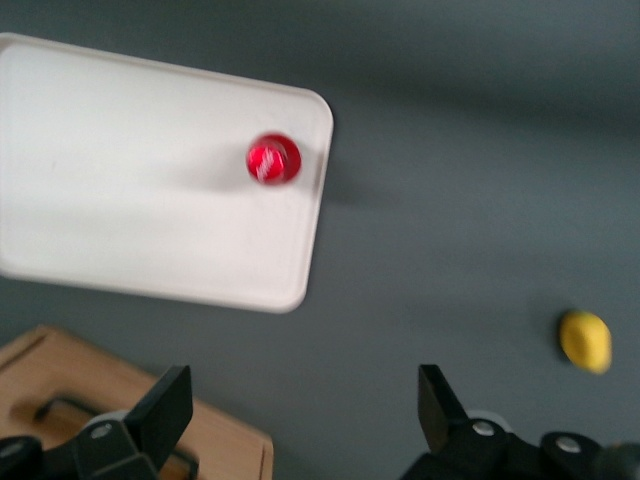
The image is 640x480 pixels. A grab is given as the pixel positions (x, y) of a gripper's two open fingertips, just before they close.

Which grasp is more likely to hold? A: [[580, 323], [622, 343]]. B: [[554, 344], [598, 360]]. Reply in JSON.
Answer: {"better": "B", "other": "finger_hits_object"}

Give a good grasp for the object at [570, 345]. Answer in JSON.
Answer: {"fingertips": [[571, 365], [581, 308]]}

